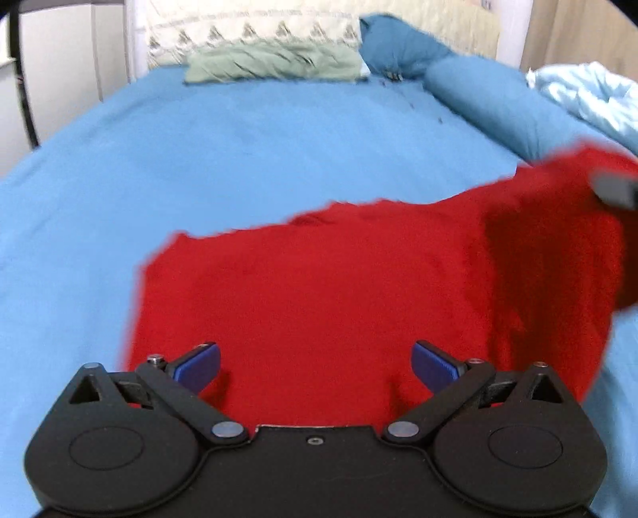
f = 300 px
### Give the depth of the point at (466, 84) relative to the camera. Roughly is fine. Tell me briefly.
Approximately 64 centimetres.

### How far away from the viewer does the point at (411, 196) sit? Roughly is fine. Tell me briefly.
35 centimetres.

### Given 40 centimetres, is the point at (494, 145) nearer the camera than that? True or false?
false

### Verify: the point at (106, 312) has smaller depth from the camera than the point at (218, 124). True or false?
true

